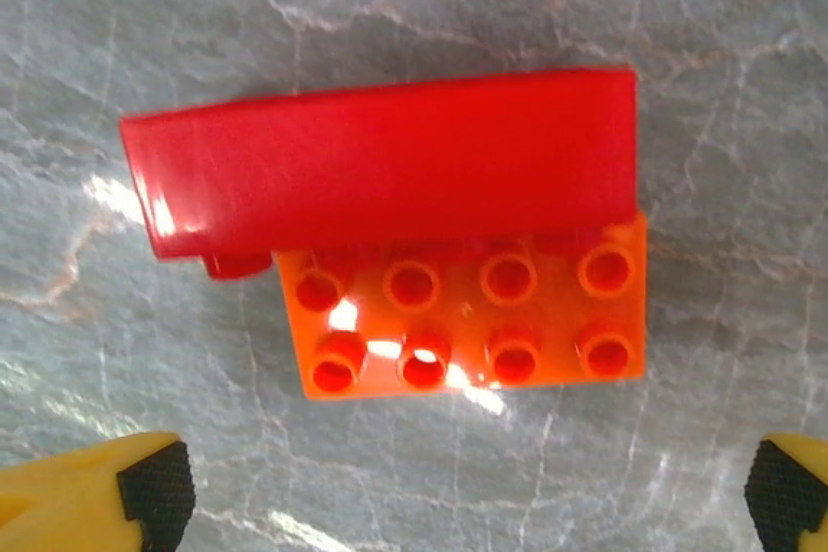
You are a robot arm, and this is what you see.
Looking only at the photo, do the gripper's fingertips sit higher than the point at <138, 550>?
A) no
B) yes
B)
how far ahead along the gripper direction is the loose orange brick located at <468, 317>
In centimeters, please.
1.4 centimeters
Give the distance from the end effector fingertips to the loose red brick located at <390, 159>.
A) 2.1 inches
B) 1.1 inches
A)
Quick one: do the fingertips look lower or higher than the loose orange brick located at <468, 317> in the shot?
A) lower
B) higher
A)
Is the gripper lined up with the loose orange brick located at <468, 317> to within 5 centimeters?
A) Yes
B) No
A)
